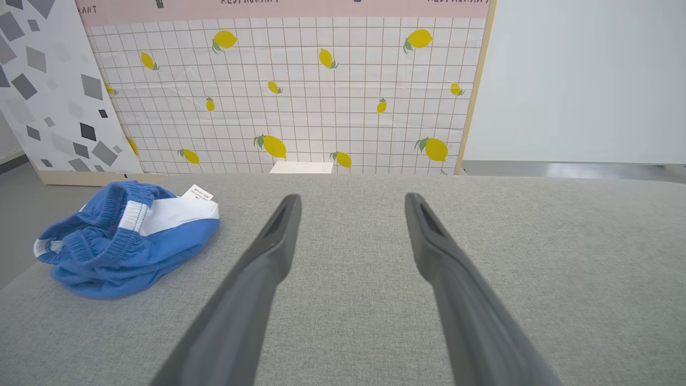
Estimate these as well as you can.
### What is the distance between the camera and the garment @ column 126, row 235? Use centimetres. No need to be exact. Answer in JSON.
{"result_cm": 23}

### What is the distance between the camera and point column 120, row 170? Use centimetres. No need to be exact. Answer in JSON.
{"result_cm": 109}

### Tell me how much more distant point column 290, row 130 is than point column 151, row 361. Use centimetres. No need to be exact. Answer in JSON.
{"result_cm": 74}

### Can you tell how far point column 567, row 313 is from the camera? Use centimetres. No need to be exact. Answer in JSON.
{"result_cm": 22}

